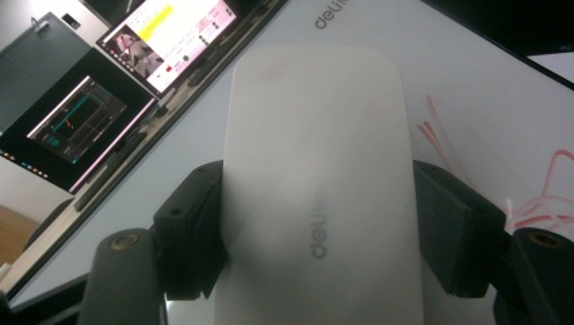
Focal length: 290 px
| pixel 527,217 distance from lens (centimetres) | 12 |
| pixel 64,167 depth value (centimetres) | 137 |
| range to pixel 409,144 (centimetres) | 9 |
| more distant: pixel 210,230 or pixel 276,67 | pixel 276,67 |
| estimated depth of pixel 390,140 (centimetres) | 9 |
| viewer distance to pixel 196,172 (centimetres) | 9 |
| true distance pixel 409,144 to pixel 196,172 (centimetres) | 7 |
